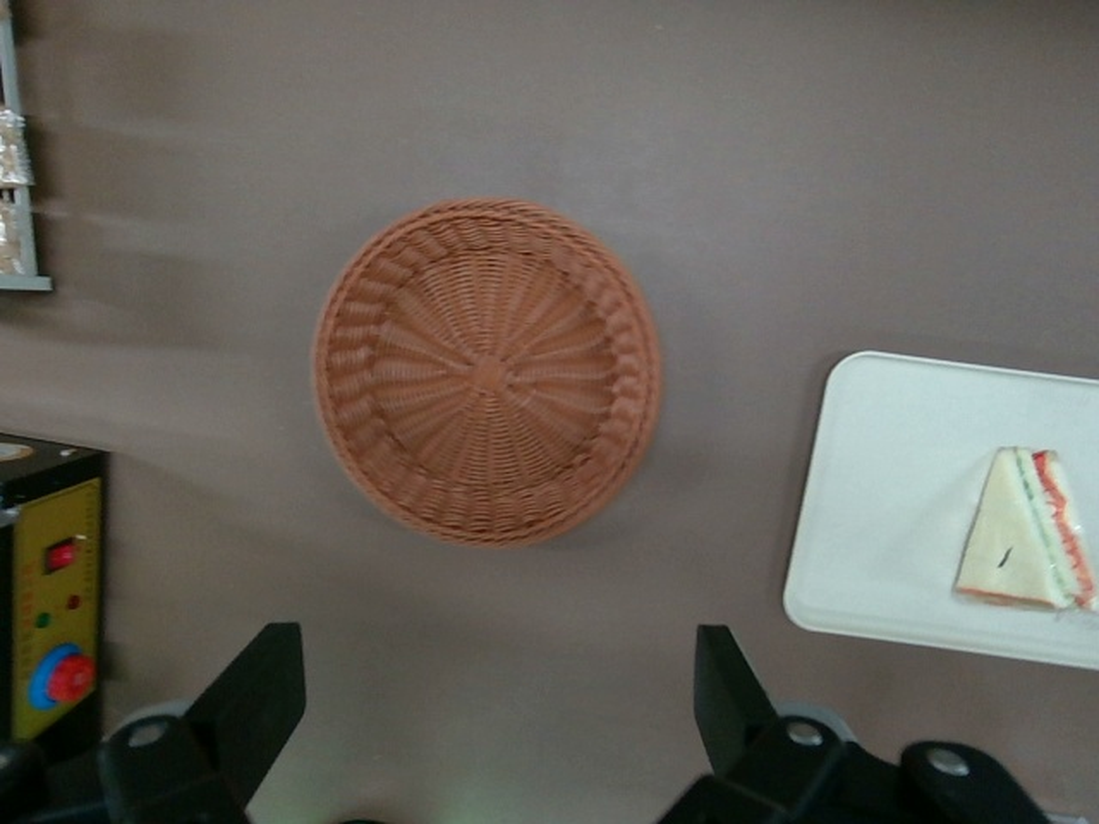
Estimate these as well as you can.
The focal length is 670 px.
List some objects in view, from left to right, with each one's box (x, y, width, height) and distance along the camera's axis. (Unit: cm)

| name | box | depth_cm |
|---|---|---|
| yellow black control box | [0, 434, 106, 325] | 57.3 |
| brown wicker basket | [314, 199, 345, 349] | 59.3 |
| white tray | [785, 352, 314, 318] | 59.6 |

